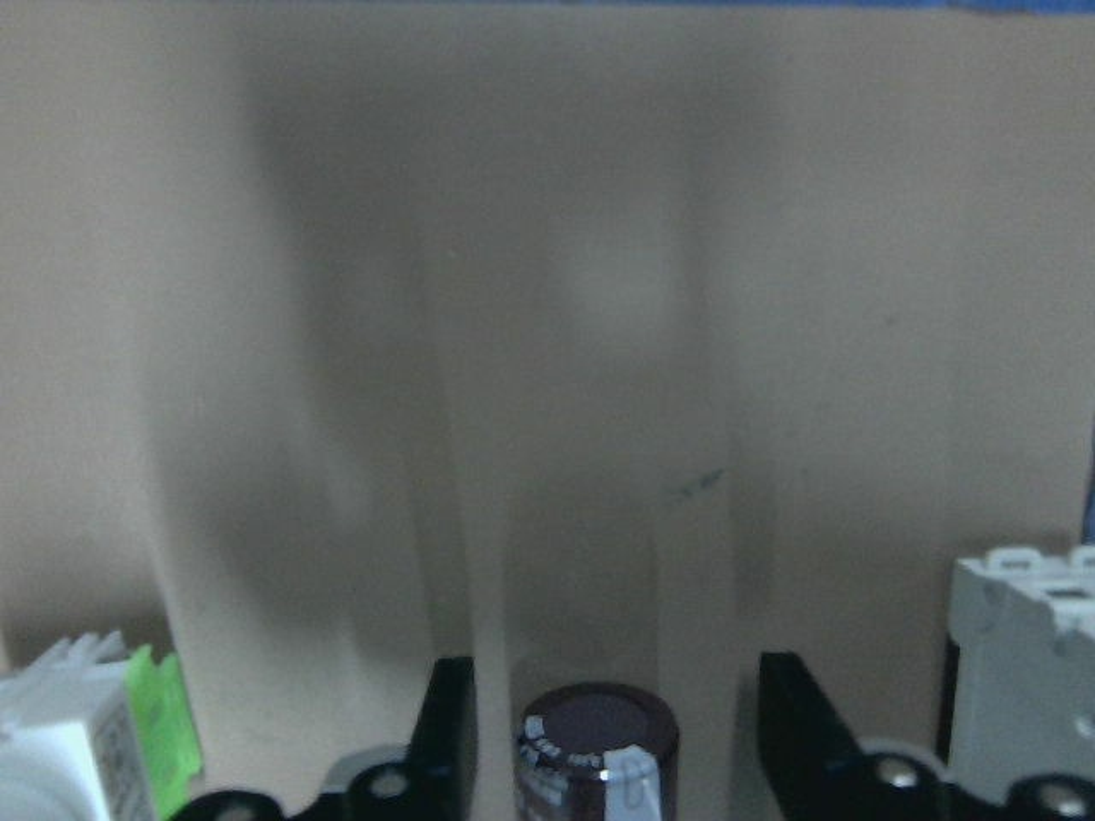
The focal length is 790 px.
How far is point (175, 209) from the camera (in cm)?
13.6
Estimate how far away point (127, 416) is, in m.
0.14
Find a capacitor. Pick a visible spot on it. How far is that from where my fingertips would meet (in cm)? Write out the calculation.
Where the fingertips would meet: pixel (613, 697), depth ≈ 16.0 cm
Capacitor: pixel (599, 743), depth ≈ 13.8 cm
Forward = object depth − fingertip depth = 13.8 − 16.0 = -2.2 cm
Right of the fingertips ≈ -0.4 cm
Down from the fingertips ≈ 0.0 cm
Total distance = √(forward² + right² + down²) = √((-2.2)² + (-0.4)² + 0.0²) = 2.2 cm
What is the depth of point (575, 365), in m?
0.15
